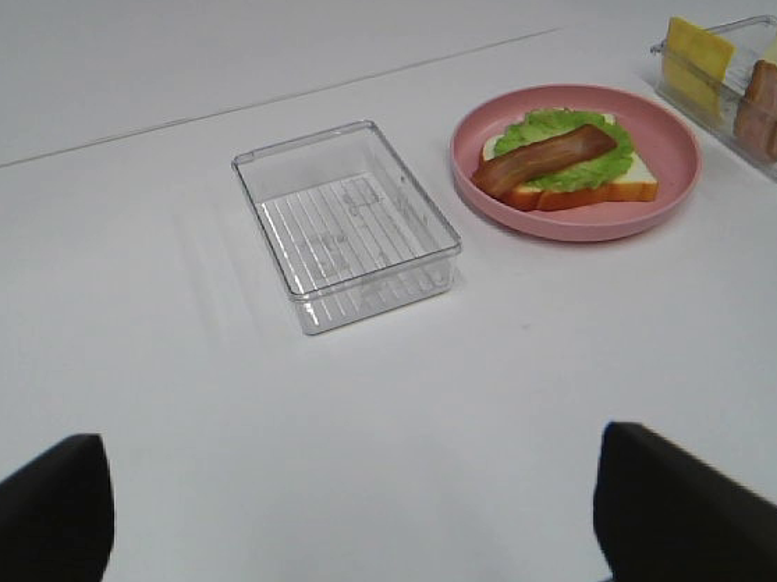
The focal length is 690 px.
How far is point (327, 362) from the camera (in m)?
0.496
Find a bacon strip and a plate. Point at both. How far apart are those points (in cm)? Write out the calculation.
Bacon strip: at (545, 158), depth ≈ 59.1 cm
Plate: at (666, 144), depth ≈ 61.9 cm
Gap across the image ≈ 11.6 cm
Depth gap = 61.9 - 59.1 = 2.8 cm
Distance = √(gap across the image² + depth gap²) = √(11.6² + 2.8²) = 11.9 cm
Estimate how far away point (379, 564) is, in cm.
39.1
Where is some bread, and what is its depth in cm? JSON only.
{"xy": [638, 185], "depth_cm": 57.7}
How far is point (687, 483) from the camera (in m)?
0.094
